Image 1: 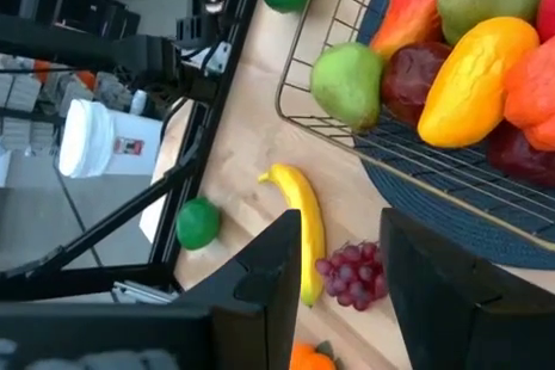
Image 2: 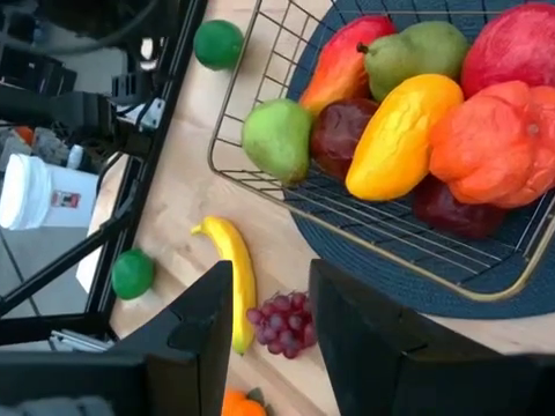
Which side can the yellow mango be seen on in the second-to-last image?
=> right
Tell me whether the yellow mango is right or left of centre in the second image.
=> right
